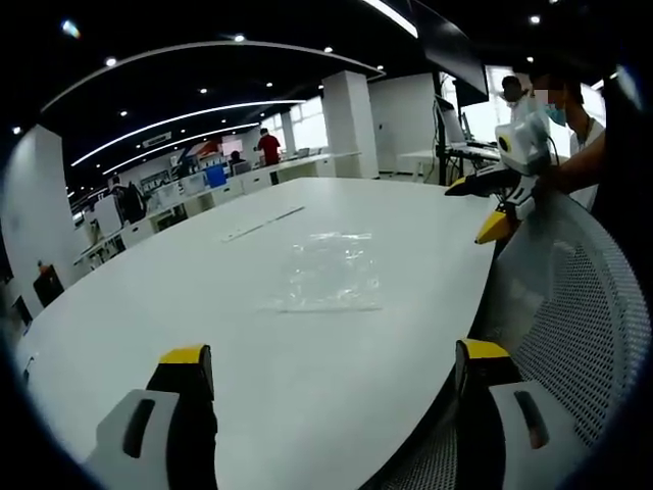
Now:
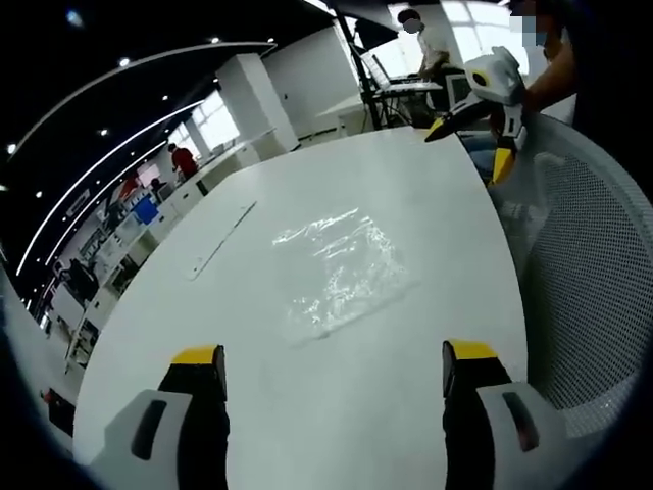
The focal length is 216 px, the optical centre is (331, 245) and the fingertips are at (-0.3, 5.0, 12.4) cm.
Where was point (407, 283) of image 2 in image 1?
[372, 304]
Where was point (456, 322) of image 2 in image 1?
[390, 346]
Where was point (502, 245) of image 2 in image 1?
[472, 305]
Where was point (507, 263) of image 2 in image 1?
[466, 317]
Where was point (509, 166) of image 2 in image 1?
[504, 234]
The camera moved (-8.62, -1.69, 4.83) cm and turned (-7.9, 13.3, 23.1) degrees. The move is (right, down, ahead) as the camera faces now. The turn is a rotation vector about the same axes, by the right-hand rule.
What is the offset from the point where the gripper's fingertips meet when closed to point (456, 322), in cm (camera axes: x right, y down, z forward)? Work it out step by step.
In image 1: (390, 346)
Lens distortion: too large to triangulate
Depth ≈ 18.2 cm
Right of the camera ≈ 12.6 cm
Down from the camera ≈ 7.7 cm
From the fingertips = (right, down, depth) − fingertips = (12.6, 7.7, 18.2) − (-0.3, 5.0, 12.4) = (12.9, 2.7, 5.8) cm
Would closing now pinch that exact spot? no
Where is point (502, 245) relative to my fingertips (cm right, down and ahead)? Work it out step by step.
In image 1: (472, 305)
Lens distortion: too large to triangulate
Depth ≈ 21.7 cm
Right of the camera ≈ 22.3 cm
Down from the camera ≈ 0.0 cm
From the fingertips = (right, down, depth) − fingertips = (22.3, 0.0, 21.7) − (-0.3, 5.0, 12.4) = (22.6, -5.0, 9.3) cm
Would closing now pinch that exact spot? no
